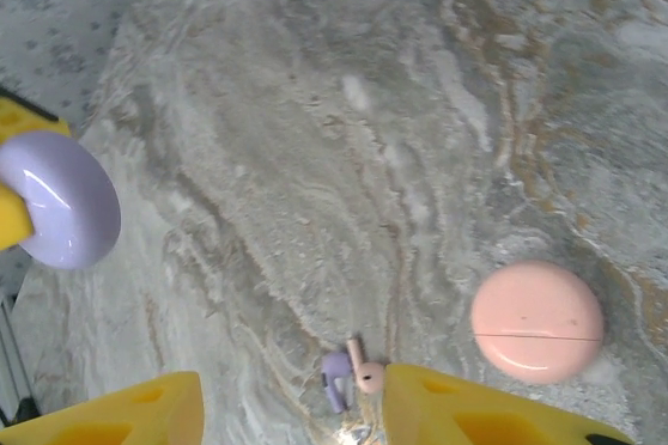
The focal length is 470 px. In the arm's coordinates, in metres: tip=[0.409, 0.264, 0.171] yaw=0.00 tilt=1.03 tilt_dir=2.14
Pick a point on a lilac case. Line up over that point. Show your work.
Lilac case: at (64, 212)
Going straight down, the gripper lands at: (518, 383)
Gap right in the picture: about -0.073 m
Gap up in the picture: about 0.052 m
Picture right, in the arm's axes = (cos(yaw), sin(yaw)) = (cos(0.00), sin(0.00)) = (1.000, 0.000)
Picture up, in the arm's axes = (-sin(yaw), cos(yaw)) = (0.000, 1.000)
Move = gap right * picture right + gap up * picture up = -0.073 * (1.000, 0.000) + 0.052 * (0.000, 1.000) = (-0.073, 0.052) m
Target = tip + move = (0.409, 0.264) + (-0.073, 0.052) = (0.336, 0.316) m
Length of the move = sqrt((-0.073)^2 + 0.052^2) = 0.090 m
Lined up already (within 0.02 m)? 0.090 >= 0.02, so no
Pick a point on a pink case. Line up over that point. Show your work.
Pink case: at (538, 321)
Going straight down, the gripper lands at: (518, 383)
Gap right in the picture: about 0.013 m
Gap up in the picture: about 0.023 m
Picture right, in the arm's axes = (cos(yaw), sin(yaw)) = (cos(0.00), sin(0.00)) = (1.000, 0.000)
Picture up, in the arm's axes = (-sin(yaw), cos(yaw)) = (0.000, 1.000)
Move = gap right * picture right + gap up * picture up = 0.013 * (1.000, 0.000) + 0.023 * (0.000, 1.000) = (0.013, 0.023) m
Target = tip + move = (0.409, 0.264) + (0.013, 0.023) = (0.422, 0.287) m
Length of the move = sqrt(0.013^2 + 0.023^2) = 0.026 m
Lined up already (within 0.02 m)? 0.026 >= 0.02, so no
